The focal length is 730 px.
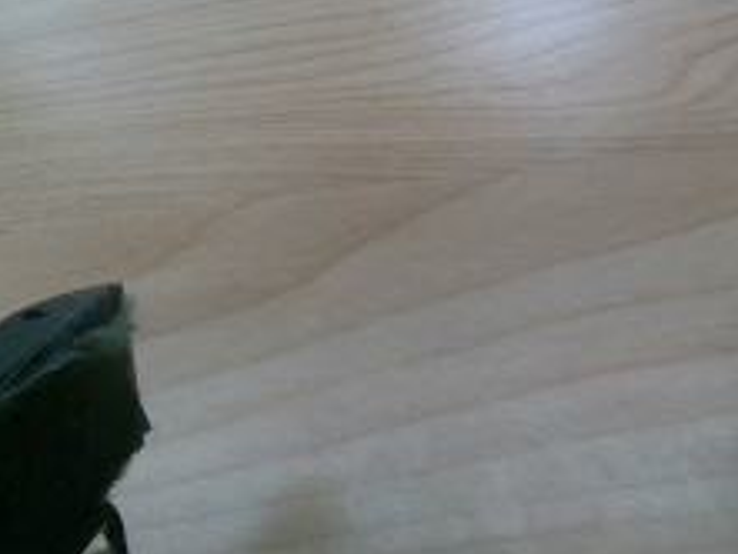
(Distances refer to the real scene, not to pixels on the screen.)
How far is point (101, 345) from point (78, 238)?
3.11 inches

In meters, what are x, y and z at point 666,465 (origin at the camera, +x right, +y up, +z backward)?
(0.044, -0.028, -0.105)

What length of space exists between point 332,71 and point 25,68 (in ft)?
0.27

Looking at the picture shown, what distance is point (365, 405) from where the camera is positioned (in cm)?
12.1

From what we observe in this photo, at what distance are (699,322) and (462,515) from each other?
1.96 inches

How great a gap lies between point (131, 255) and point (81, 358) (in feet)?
0.24

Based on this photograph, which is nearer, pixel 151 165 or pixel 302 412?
pixel 302 412

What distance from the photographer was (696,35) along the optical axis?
148 mm

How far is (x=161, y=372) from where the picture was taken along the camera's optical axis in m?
0.13

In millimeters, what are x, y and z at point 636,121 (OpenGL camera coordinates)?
(53, 31, -139)

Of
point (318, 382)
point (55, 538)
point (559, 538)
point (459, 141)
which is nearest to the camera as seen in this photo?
point (55, 538)

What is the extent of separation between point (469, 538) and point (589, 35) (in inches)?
4.29

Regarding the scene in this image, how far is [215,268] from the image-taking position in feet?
0.47

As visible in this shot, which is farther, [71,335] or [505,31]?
[505,31]

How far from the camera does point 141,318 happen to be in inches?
5.49

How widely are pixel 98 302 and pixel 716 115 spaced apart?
0.381 feet

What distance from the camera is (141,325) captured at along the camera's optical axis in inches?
5.45

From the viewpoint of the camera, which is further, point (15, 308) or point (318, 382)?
point (15, 308)

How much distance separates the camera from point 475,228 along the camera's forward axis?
0.13 meters

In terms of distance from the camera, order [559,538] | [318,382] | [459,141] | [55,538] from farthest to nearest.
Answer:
1. [459,141]
2. [318,382]
3. [559,538]
4. [55,538]

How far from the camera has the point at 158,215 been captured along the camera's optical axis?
15.2cm

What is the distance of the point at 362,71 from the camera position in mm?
162

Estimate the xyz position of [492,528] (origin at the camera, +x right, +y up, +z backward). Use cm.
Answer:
(1.8, -3.7, -10.6)
